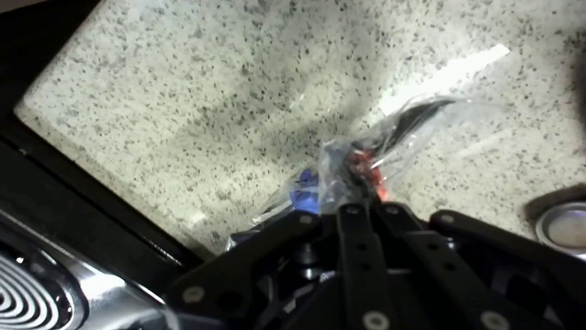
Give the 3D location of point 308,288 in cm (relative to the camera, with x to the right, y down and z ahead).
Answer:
(0.5, 4.4, 12.1)

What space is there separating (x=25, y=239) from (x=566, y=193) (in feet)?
1.530

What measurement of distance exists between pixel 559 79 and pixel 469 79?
0.197 feet

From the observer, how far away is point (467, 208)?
306mm

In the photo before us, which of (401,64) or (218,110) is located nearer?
(401,64)

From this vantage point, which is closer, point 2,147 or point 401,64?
point 401,64

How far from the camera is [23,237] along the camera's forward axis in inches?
11.45

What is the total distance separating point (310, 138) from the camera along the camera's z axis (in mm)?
277

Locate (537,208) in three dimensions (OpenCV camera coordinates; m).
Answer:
(0.215, 0.038, 0.298)

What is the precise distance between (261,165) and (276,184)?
2.5 centimetres

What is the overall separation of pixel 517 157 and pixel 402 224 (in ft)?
0.685

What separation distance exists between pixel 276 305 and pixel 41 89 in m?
0.277

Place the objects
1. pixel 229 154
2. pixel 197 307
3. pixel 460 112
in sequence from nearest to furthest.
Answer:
pixel 197 307 → pixel 460 112 → pixel 229 154

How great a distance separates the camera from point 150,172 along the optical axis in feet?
1.020

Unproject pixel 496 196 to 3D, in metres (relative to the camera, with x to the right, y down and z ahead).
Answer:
(0.176, 0.027, 0.295)

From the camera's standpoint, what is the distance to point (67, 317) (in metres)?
0.366

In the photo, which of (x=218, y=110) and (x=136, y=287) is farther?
(x=136, y=287)

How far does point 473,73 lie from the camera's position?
0.774 feet

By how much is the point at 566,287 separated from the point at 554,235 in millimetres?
267

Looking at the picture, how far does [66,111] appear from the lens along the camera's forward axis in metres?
0.280

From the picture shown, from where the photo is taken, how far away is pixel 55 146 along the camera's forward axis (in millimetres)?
303

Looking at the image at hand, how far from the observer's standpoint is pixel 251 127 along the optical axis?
0.275 meters

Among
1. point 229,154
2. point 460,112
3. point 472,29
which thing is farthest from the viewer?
point 229,154
